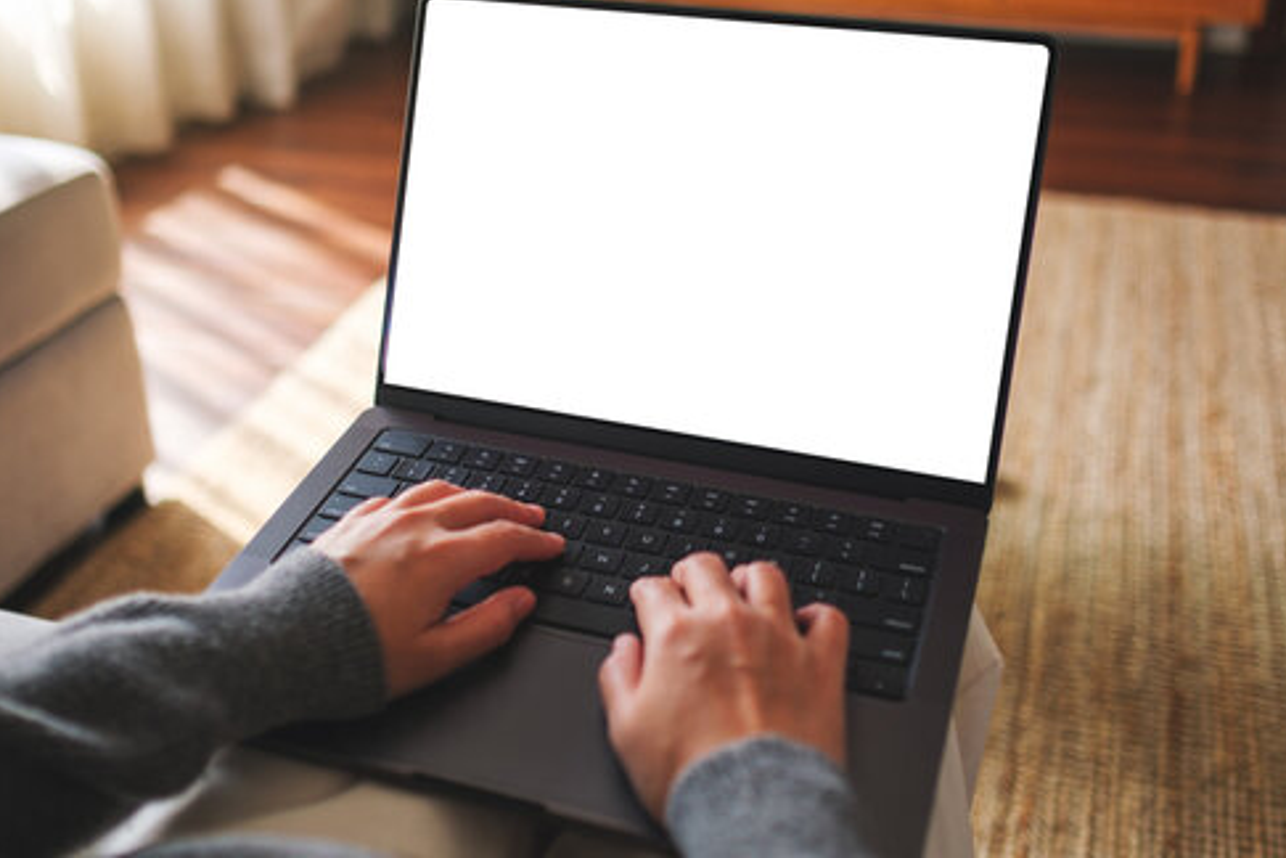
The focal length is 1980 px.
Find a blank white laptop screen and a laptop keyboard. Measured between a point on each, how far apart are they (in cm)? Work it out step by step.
Blank white laptop screen: at (718, 226), depth ≈ 98.5 cm
Laptop keyboard: at (665, 536), depth ≈ 91.7 cm
Offset across the image ≈ 15.1 cm
Depth offset = 98.5 - 91.7 = 6.8 cm
Straight-line distance = sqrt(offset across the image^2 + depth offset^2) = sqrt(15.1^2 + 6.8^2) = 16.6 cm
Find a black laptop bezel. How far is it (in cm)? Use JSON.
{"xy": [699, 443], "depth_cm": 97.8}
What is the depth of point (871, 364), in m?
0.95
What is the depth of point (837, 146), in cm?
95.7
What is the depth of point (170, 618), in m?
0.80
